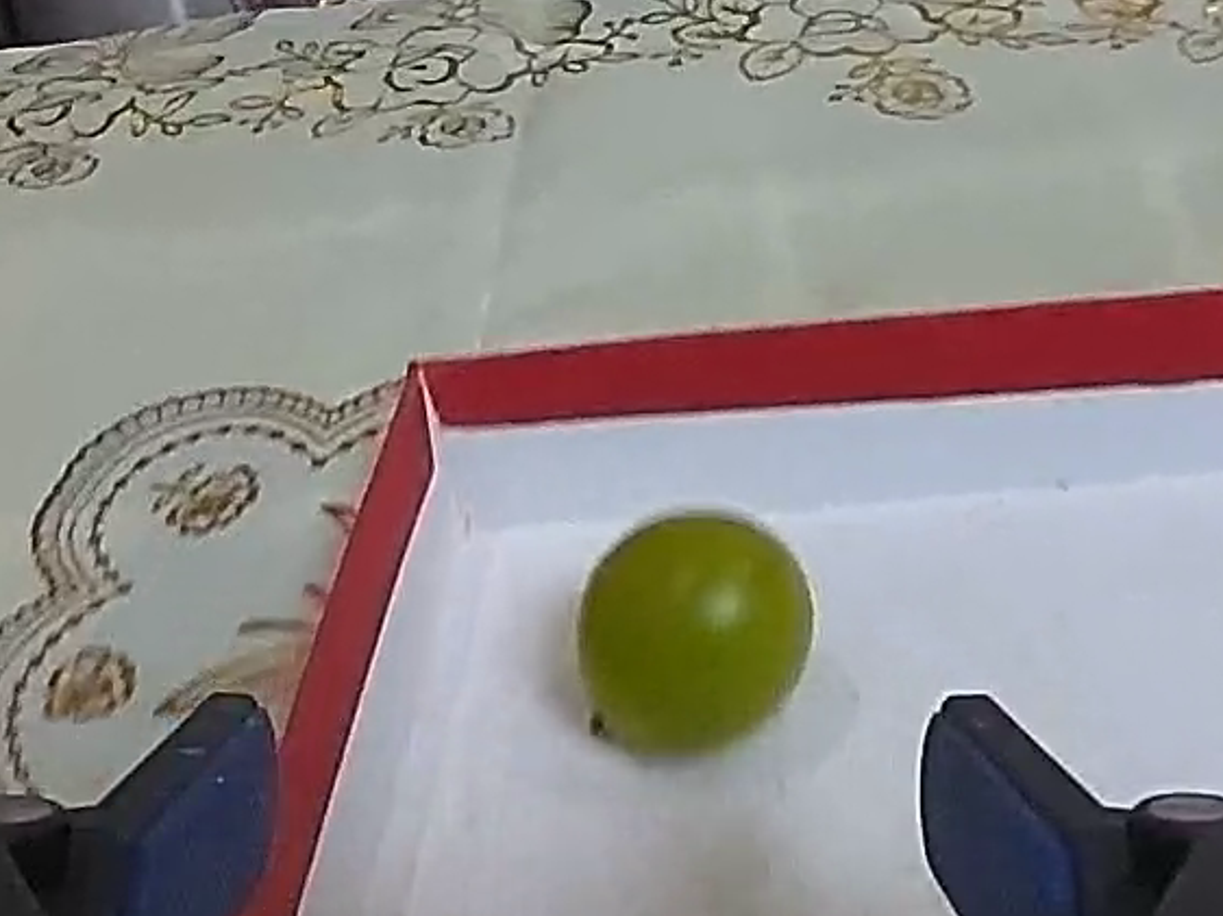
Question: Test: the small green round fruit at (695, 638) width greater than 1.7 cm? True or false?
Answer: True.

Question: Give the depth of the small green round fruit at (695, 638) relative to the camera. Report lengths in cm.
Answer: About 22.1 cm.

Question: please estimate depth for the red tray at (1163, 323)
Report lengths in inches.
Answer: About 10.5 in.

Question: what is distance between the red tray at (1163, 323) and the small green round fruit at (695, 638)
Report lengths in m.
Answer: About 0.104 m.

